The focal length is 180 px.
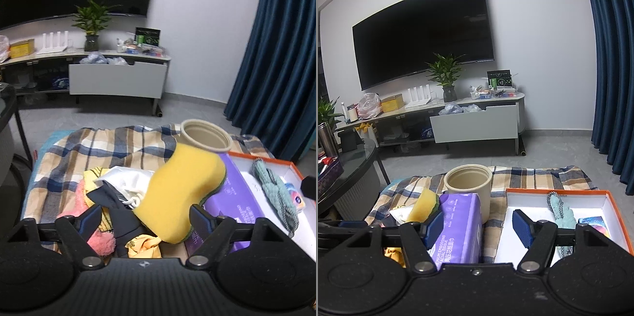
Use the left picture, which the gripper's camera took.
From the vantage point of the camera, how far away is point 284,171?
0.319 metres

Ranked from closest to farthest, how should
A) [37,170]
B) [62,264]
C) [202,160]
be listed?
[62,264]
[202,160]
[37,170]

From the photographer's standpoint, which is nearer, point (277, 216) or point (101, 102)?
point (277, 216)

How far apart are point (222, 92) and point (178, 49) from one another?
1.668 feet

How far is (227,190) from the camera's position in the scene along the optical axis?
0.531 feet

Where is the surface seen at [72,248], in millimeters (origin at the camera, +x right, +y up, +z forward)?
(-35, -38, 63)

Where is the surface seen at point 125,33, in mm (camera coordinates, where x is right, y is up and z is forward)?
(-196, 823, 978)

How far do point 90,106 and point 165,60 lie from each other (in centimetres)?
55.8

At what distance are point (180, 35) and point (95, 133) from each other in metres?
1.106

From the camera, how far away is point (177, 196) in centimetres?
15.2

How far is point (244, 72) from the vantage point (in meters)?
1.091

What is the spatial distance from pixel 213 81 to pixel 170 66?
359 mm

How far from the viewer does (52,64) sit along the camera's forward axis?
2.695 ft

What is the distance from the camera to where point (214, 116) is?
133.4 centimetres

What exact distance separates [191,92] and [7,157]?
130.5cm

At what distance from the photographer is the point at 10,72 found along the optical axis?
76.0 cm

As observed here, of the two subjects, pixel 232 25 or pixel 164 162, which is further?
pixel 232 25

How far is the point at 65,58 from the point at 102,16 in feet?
1.053

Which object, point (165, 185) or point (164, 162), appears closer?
point (165, 185)

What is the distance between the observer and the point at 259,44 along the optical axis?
93.0 centimetres

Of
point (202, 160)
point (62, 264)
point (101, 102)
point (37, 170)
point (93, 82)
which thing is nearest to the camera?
point (62, 264)

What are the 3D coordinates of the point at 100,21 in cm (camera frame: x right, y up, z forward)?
(-30.2, 76.0, 75.8)

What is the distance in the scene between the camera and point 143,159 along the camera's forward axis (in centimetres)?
29.2
